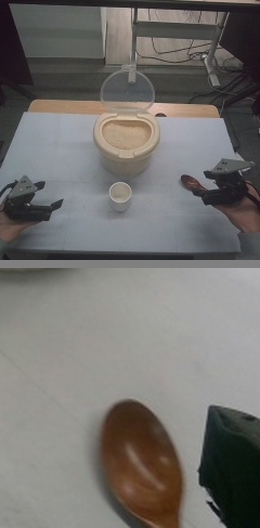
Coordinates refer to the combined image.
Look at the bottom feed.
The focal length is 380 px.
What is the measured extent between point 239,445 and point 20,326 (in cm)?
19.3

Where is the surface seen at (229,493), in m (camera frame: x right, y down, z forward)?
(0.022, 0.022, 0.093)

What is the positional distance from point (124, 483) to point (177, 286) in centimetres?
16.1

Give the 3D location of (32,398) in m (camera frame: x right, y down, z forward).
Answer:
(-0.059, 0.000, 0.223)

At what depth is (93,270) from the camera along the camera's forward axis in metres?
0.284

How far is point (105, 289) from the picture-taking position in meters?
0.277

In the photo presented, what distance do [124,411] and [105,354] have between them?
2.17 inches

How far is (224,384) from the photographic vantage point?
0.840 ft

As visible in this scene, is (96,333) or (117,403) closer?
(117,403)

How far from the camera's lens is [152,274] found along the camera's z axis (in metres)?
0.293

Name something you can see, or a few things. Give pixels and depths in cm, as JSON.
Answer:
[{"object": "brown wooden spoon", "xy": [143, 467], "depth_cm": 20.0}]

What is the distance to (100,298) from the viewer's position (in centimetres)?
27.2

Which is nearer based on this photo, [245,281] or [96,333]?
[96,333]

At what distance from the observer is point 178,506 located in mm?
200

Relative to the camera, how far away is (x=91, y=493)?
0.665ft

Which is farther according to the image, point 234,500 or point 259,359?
point 259,359

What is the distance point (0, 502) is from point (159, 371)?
0.127 m

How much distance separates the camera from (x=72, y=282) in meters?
0.274
